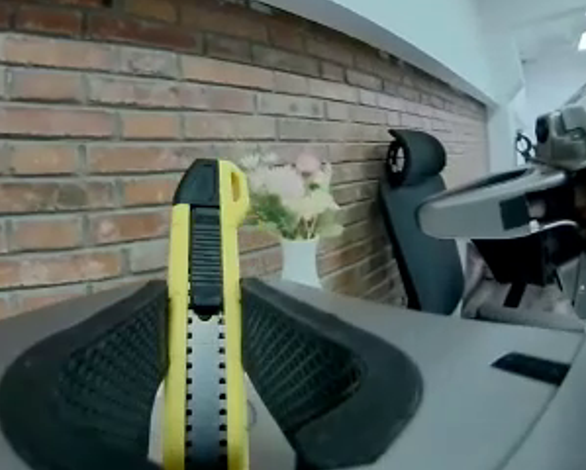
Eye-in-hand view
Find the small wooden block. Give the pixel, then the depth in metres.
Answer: Not found
Report the depth value at the knife at (208,363). In metres, please. Roughly is fine. Digits only.
Answer: 0.12
